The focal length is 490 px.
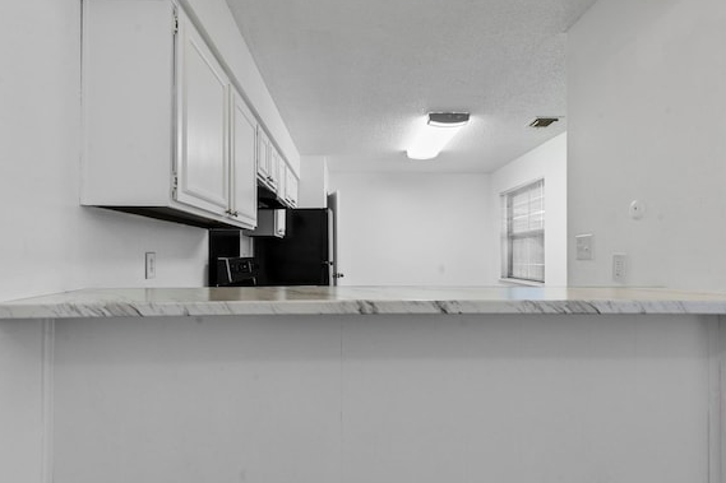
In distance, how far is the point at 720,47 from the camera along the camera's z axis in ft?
4.42

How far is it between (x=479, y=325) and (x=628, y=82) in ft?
3.98

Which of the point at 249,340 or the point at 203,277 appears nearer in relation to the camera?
the point at 249,340

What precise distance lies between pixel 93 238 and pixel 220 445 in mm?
725

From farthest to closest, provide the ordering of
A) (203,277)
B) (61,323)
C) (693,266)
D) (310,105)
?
1. (310,105)
2. (203,277)
3. (693,266)
4. (61,323)

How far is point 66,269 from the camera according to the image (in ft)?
4.24

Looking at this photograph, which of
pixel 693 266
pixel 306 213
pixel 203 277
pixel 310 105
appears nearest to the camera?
pixel 693 266

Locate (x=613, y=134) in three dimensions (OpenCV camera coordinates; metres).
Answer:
(0.99, -0.42, 1.92)

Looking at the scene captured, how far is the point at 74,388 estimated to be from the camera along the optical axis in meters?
1.20

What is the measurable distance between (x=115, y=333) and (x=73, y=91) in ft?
2.22

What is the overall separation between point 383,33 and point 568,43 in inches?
35.8

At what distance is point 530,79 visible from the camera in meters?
3.03

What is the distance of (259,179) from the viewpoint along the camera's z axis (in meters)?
2.80

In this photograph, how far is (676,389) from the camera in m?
1.26

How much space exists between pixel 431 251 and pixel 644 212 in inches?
202

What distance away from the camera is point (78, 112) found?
136cm

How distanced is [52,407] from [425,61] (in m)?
2.38

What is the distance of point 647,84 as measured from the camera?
170cm

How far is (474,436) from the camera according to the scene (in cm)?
125

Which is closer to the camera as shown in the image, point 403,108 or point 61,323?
point 61,323

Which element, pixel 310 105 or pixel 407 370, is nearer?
pixel 407 370

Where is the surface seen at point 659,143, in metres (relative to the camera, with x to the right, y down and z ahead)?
(0.99, -0.33, 1.63)

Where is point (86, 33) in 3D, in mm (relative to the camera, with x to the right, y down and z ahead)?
(-791, -595, 1381)
